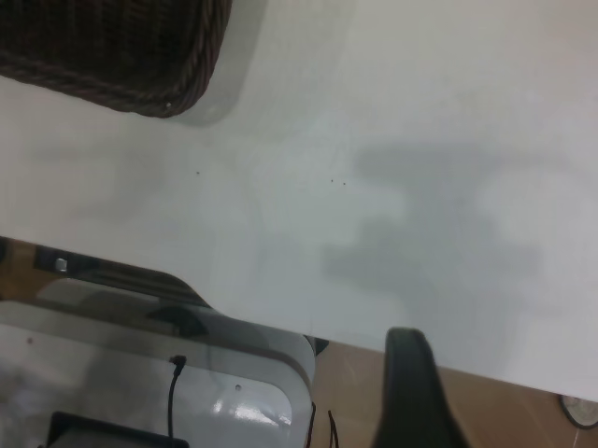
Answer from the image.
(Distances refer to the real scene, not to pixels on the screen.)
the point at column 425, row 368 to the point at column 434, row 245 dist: 35.2 centimetres
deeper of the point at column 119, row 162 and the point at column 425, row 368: the point at column 119, row 162
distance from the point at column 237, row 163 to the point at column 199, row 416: 49.9 centimetres
